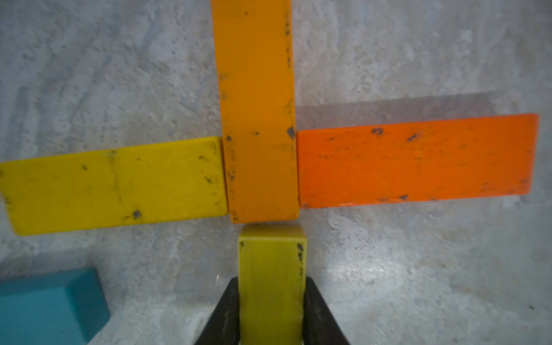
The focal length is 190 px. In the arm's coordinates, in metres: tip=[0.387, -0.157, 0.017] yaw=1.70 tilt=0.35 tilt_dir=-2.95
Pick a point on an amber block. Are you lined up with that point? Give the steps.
Amber block: pixel (257, 104)
Spot straight below the gripper: (272, 284)
Error right in the image: about -0.004 m
Error up in the image: about 0.077 m
Image right, in the arm's axes = (cos(yaw), sin(yaw)) = (cos(1.70), sin(1.70)) = (-0.129, 0.992)
Image up, in the arm's axes = (-sin(yaw), cos(yaw)) = (-0.992, -0.129)
Move = error right * image right + error up * image up = -0.004 * (-0.129, 0.992) + 0.077 * (-0.992, -0.129) = (-0.076, -0.014) m
Target = tip + move = (0.387, -0.157) + (-0.076, -0.014) = (0.311, -0.171) m
Length of the move = sqrt((-0.076)^2 + (-0.014)^2) = 0.077 m
Lined up (within 0.02 m)? 0.077 >= 0.02, so no
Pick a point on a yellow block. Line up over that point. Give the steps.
Yellow block: pixel (270, 254)
Spot straight below the gripper: (272, 284)
Error right in the image: about 0.000 m
Error up in the image: about 0.023 m
Image right, in the arm's axes = (cos(yaw), sin(yaw)) = (cos(1.70), sin(1.70)) = (-0.129, 0.992)
Image up, in the arm's axes = (-sin(yaw), cos(yaw)) = (-0.992, -0.129)
Move = error right * image right + error up * image up = 0.000 * (-0.129, 0.992) + 0.023 * (-0.992, -0.129) = (-0.023, -0.003) m
Target = tip + move = (0.387, -0.157) + (-0.023, -0.003) = (0.364, -0.160) m
Length of the move = sqrt((-0.023)^2 + (-0.003)^2) = 0.023 m
Lined up already (within 0.02 m)? 0.023 >= 0.02, so no
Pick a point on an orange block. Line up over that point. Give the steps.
Orange block: pixel (414, 161)
Spot straight below the gripper: (272, 284)
Error right in the image: about 0.054 m
Error up in the image: about 0.058 m
Image right, in the arm's axes = (cos(yaw), sin(yaw)) = (cos(1.70), sin(1.70)) = (-0.129, 0.992)
Image up, in the arm's axes = (-sin(yaw), cos(yaw)) = (-0.992, -0.129)
Move = error right * image right + error up * image up = 0.054 * (-0.129, 0.992) + 0.058 * (-0.992, -0.129) = (-0.065, 0.046) m
Target = tip + move = (0.387, -0.157) + (-0.065, 0.046) = (0.322, -0.111) m
Length of the move = sqrt((-0.065)^2 + 0.046^2) = 0.080 m
Lined up already (within 0.02 m)? 0.080 >= 0.02, so no
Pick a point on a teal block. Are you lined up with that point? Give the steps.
Teal block: pixel (44, 304)
Spot straight below the gripper: (272, 284)
Error right in the image: about -0.098 m
Error up in the image: about 0.001 m
Image right, in the arm's axes = (cos(yaw), sin(yaw)) = (cos(1.70), sin(1.70)) = (-0.129, 0.992)
Image up, in the arm's axes = (-sin(yaw), cos(yaw)) = (-0.992, -0.129)
Move = error right * image right + error up * image up = -0.098 * (-0.129, 0.992) + 0.001 * (-0.992, -0.129) = (0.012, -0.097) m
Target = tip + move = (0.387, -0.157) + (0.012, -0.097) = (0.399, -0.254) m
Length of the move = sqrt(0.012^2 + (-0.097)^2) = 0.098 m
Lined up (within 0.02 m)? 0.098 >= 0.02, so no
